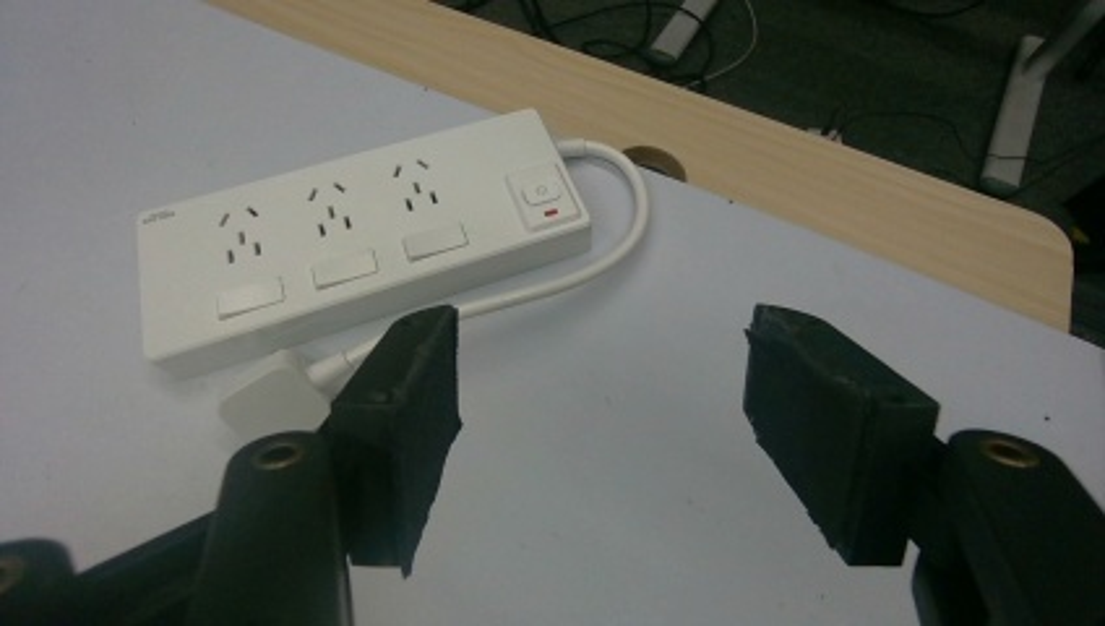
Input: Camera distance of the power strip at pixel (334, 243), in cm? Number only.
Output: 27.4
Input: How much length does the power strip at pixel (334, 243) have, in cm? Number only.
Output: 21.1
